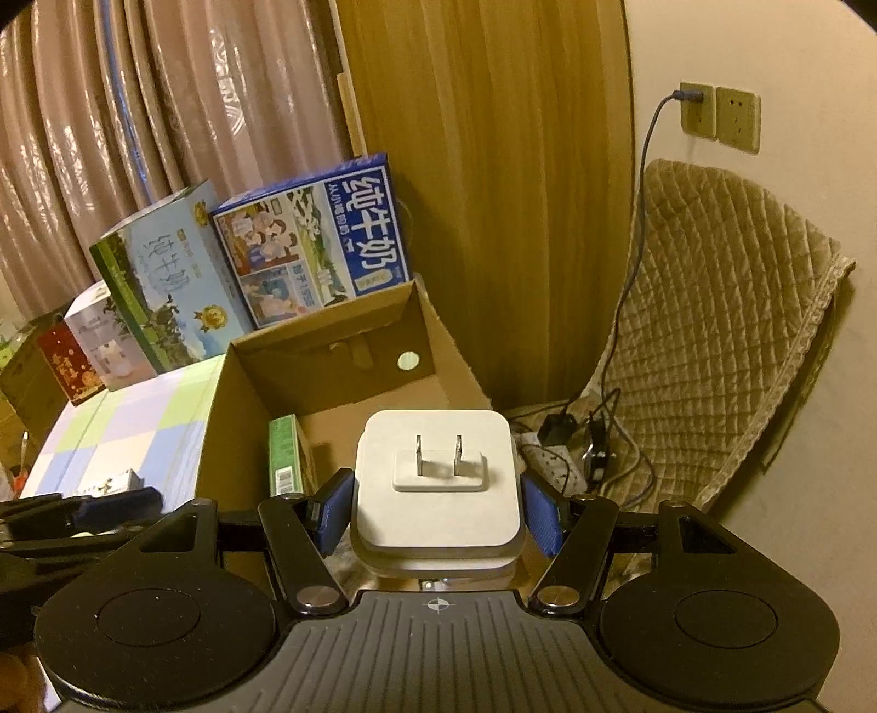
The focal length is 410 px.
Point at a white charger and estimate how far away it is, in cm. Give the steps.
Position in the image: (437, 501)
Endpoints: (355, 494), (519, 494)
Size in pixels = 519 - 355 = 164 px
Real size ≈ 5.0 cm
Depth = focal length * real size / size in pixels = 410 * 5.0 / 164 = 12.5 cm
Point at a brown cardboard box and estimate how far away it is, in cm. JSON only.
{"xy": [327, 367], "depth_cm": 44.4}
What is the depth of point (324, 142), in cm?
122.3
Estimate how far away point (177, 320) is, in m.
0.567
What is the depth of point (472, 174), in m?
0.636
